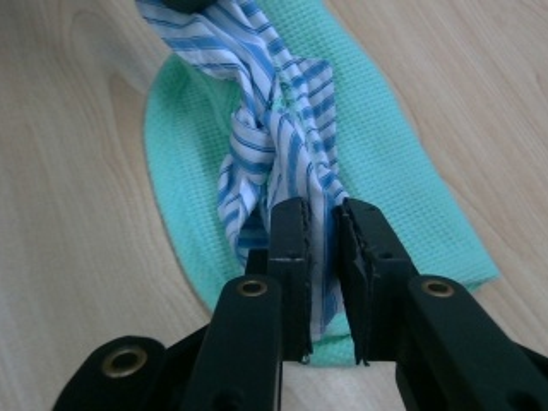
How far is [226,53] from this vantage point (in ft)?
0.37

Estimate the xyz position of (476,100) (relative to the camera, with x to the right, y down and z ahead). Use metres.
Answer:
(0.117, -0.061, 0.208)

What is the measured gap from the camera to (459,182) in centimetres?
18.6

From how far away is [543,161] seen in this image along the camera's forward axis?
0.652 ft

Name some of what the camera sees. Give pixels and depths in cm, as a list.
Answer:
- green cloth (374, 144): 16.3 cm

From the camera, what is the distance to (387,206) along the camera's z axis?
0.16 metres

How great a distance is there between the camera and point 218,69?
4.54 inches

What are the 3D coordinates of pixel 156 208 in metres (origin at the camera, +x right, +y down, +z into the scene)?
(-0.049, 0.001, 0.159)

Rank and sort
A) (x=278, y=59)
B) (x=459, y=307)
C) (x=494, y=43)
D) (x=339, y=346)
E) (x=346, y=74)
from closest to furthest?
(x=459, y=307)
(x=278, y=59)
(x=339, y=346)
(x=346, y=74)
(x=494, y=43)

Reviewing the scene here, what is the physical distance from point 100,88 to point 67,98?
0.01m

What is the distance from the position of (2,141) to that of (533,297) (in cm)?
24.6

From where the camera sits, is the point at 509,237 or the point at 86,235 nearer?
the point at 86,235

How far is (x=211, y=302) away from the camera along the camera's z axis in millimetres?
143

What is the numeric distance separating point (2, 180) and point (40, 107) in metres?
0.04

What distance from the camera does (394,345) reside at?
7.1 cm

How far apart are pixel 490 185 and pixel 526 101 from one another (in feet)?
0.23

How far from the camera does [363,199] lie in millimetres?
156

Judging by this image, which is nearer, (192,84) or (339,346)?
(339,346)
